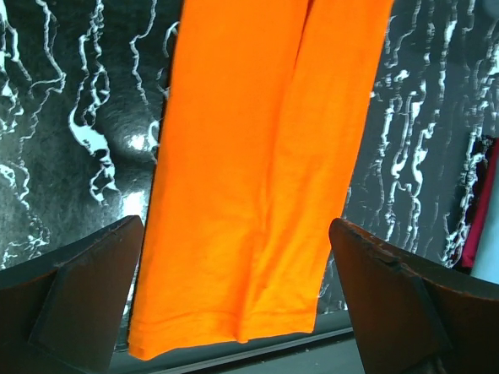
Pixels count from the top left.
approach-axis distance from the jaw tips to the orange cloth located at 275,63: 18.9 centimetres
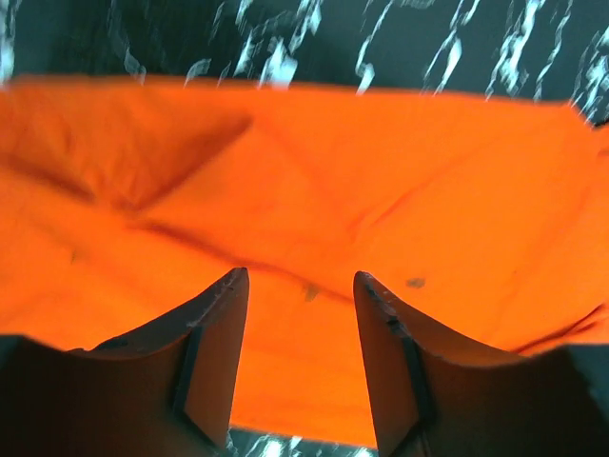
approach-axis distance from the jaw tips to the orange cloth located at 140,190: 5.8 centimetres
